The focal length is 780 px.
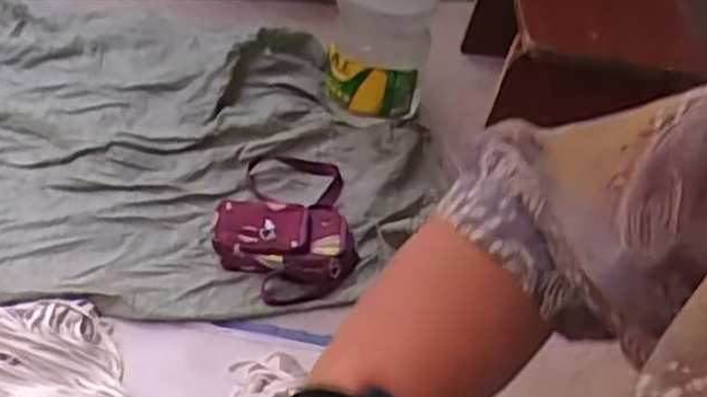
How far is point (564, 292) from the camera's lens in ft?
1.095

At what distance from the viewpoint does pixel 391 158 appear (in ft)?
4.457

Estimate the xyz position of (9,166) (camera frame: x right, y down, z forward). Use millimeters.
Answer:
(-543, -52, 1186)

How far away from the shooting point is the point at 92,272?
1.039 metres

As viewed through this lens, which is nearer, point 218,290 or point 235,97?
point 218,290

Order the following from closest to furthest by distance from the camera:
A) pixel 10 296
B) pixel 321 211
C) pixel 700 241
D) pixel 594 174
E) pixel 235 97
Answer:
pixel 700 241
pixel 594 174
pixel 10 296
pixel 321 211
pixel 235 97

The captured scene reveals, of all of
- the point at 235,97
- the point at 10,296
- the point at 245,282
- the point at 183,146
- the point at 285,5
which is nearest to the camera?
the point at 10,296

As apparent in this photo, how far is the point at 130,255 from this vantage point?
1.084 metres

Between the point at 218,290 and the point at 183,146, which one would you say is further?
the point at 183,146

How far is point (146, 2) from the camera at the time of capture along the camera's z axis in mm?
1602

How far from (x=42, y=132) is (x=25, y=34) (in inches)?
14.74

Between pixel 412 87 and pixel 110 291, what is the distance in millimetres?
678

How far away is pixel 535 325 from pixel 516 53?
94.2 centimetres

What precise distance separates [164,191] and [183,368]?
34.8 cm

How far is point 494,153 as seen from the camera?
13.52 inches

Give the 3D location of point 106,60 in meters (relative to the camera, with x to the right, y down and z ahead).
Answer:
(-0.478, -0.268, 1.479)

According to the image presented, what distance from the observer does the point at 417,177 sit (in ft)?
4.419

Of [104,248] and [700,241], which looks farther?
[104,248]

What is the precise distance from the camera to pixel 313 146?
4.649 feet

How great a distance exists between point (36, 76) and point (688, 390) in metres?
1.383

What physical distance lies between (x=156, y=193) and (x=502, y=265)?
3.098ft

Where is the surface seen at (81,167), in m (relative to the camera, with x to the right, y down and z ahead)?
(-0.427, -0.049, 1.190)

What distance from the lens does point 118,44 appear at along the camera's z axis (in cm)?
151.7
